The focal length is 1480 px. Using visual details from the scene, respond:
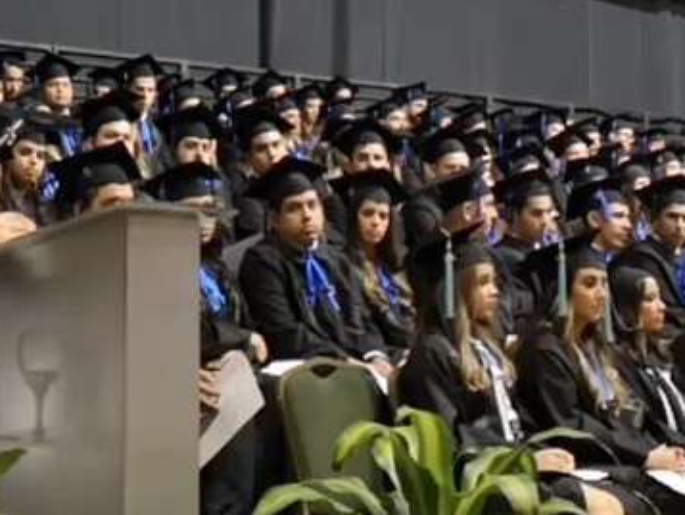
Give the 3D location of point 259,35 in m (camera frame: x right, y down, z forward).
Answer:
(-0.66, -1.78, 11.79)

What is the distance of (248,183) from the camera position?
708 cm

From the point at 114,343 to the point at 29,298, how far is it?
254 millimetres

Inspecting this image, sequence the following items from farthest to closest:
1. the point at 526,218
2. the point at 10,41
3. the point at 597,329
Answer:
the point at 10,41 → the point at 526,218 → the point at 597,329

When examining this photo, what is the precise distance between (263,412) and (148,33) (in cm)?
729

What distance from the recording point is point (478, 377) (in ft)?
15.2

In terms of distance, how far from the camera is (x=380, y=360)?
17.8 ft

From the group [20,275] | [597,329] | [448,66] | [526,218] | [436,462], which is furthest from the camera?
[448,66]

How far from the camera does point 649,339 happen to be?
5505mm

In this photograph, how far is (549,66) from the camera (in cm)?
1383

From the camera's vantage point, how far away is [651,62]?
578 inches

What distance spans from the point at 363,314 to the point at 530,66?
26.3 feet

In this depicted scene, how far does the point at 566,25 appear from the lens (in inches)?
550

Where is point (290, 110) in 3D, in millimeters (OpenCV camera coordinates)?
(-299, -849, 8520)

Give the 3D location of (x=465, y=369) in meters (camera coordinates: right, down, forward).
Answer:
(0.38, 0.35, 4.60)

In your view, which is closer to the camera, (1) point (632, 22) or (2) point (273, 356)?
(2) point (273, 356)

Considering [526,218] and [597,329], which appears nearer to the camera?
[597,329]

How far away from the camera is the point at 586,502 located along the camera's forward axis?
421 cm

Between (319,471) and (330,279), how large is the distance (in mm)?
2270

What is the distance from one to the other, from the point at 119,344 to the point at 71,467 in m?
0.21

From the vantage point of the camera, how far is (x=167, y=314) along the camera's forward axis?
158cm

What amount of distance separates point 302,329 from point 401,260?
0.88 m

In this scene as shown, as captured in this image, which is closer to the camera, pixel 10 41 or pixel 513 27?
pixel 10 41
